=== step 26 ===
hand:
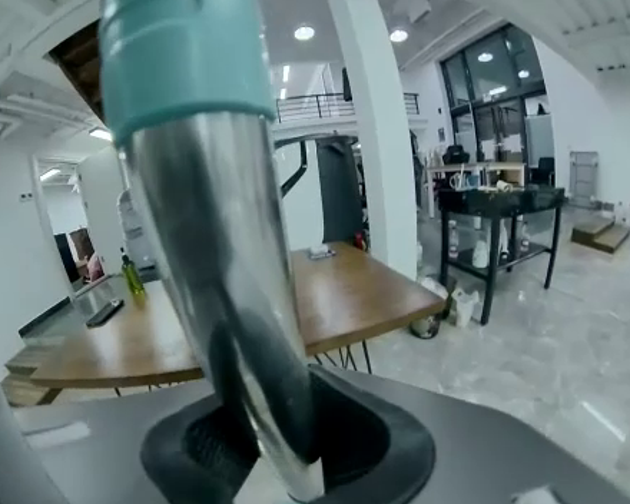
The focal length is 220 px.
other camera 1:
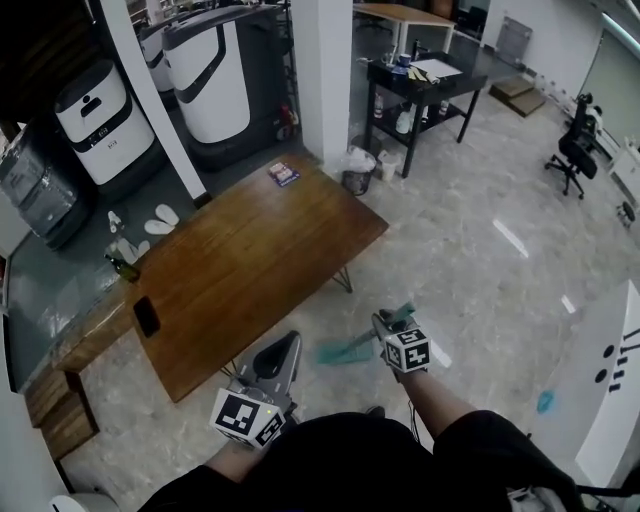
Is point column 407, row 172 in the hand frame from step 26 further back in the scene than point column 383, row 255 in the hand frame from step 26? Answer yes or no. no
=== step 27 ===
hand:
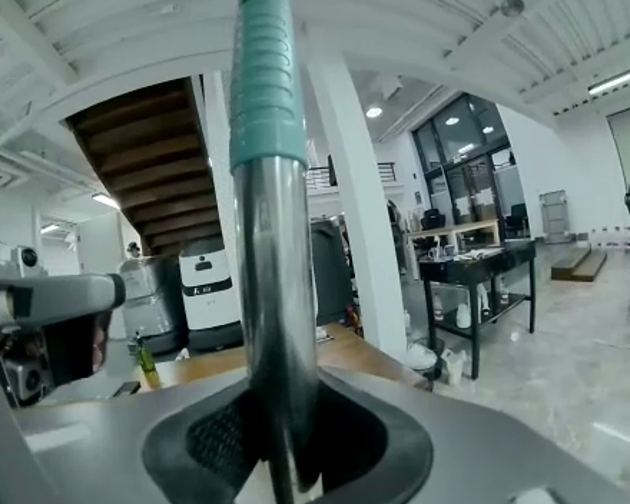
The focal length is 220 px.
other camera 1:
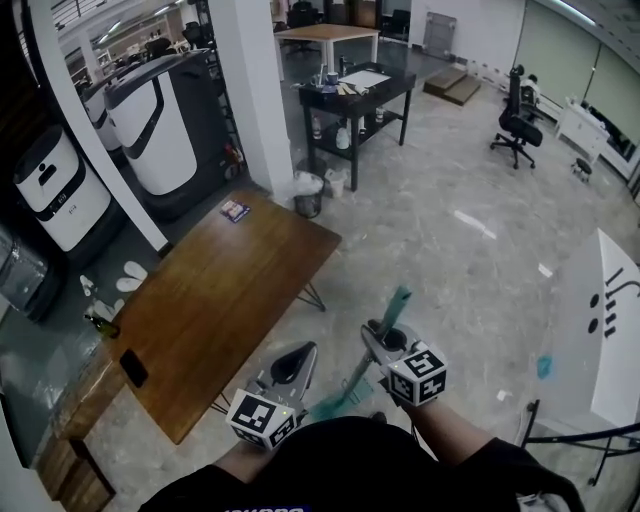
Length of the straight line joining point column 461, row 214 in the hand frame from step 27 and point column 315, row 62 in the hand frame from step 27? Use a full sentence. The real-world distance between point column 461, row 214 in the hand frame from step 27 and point column 315, row 62 in the hand frame from step 27 is approximately 6.64 m.
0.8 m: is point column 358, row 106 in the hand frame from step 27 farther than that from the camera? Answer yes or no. yes
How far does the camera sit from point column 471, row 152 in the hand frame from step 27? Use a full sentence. In camera coordinates, point column 471, row 152 in the hand frame from step 27 has a depth of 5.23 m.
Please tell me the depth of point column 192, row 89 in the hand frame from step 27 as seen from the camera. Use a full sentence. Measured from the camera, point column 192, row 89 in the hand frame from step 27 is 1.43 m away.
